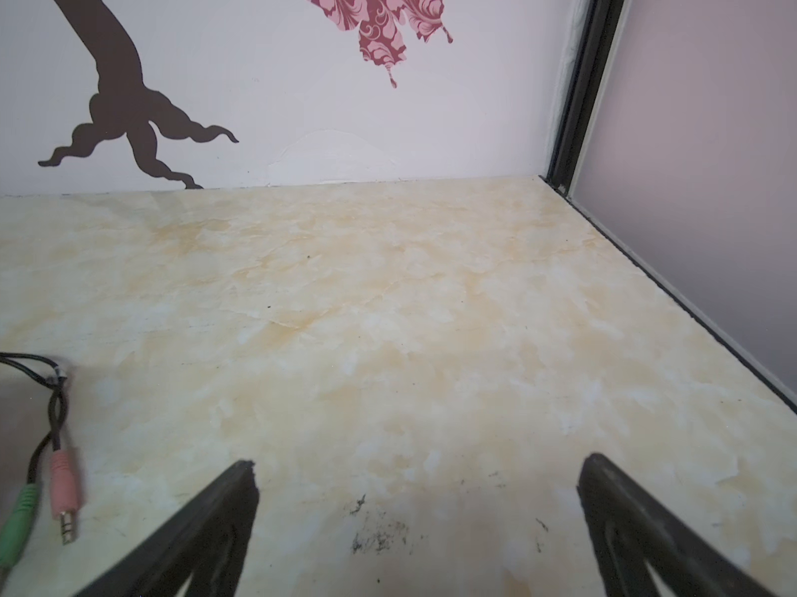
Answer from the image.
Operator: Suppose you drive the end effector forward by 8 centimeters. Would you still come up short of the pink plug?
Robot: No
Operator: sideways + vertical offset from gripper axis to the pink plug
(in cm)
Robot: Left 17.1 centimeters; down 7.3 centimeters
